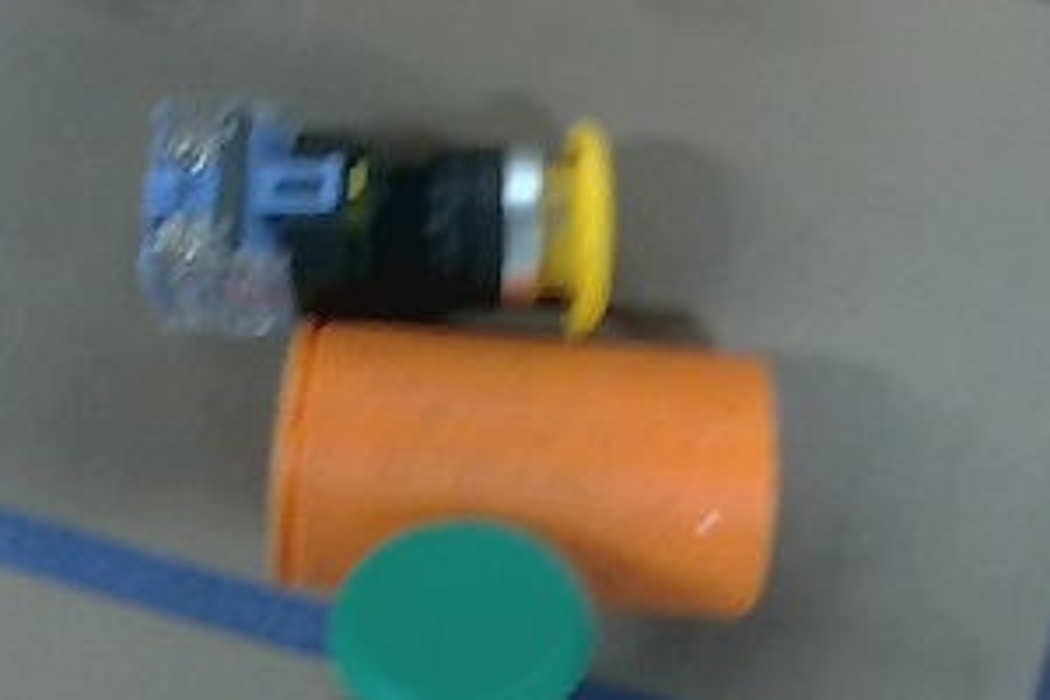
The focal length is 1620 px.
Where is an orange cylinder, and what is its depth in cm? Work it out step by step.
Location: (624, 449)
Opposite edges: (273, 451), (775, 487)
Apparent size = sqrt((775 - 273)^2 + (487 - 451)^2) = 503 px
True size ≈ 7.7 cm
Distance = focal length * true size / apparent size = 1620 * 7.7 / 503 = 24.8 cm
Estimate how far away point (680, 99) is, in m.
0.296
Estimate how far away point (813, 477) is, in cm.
29.1
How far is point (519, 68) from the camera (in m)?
0.293
